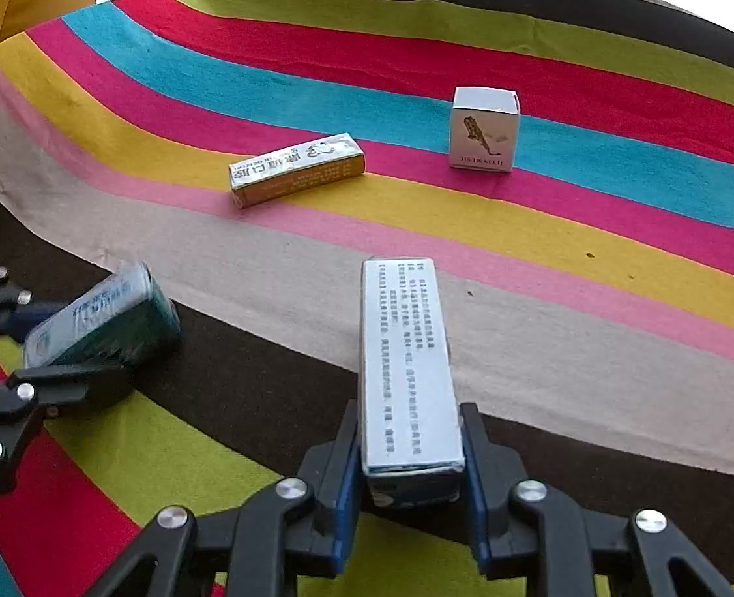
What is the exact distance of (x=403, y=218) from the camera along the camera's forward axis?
0.574 feet

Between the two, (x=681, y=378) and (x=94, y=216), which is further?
(x=94, y=216)

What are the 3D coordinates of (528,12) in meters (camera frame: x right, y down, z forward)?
(0.130, -0.250, 0.261)

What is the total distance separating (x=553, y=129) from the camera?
0.23 metres

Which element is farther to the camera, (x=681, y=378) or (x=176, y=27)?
(x=176, y=27)

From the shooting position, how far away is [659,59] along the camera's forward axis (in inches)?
8.84

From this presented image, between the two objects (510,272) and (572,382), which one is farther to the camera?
(510,272)

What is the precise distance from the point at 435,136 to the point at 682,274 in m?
0.16

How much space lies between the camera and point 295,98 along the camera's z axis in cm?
27.8

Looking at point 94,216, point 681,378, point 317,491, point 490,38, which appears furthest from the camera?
point 490,38

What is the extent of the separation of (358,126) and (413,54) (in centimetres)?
11.2

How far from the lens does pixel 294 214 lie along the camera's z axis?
18.4 cm

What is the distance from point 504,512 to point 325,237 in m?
0.13

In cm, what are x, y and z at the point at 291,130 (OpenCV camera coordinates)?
(-5.3, -11.3, 25.0)

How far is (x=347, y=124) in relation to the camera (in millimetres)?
248

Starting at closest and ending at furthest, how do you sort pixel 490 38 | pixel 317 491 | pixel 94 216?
pixel 317 491 → pixel 94 216 → pixel 490 38

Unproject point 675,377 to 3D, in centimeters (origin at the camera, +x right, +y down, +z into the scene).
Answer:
(10.7, 2.7, 10.7)

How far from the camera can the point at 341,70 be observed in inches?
11.71

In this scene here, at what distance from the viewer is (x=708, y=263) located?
0.14 meters

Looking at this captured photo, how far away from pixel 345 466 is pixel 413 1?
372 millimetres

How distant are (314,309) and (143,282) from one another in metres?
0.07

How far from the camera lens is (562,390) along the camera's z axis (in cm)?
11.2

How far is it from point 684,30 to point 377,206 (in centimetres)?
32.5
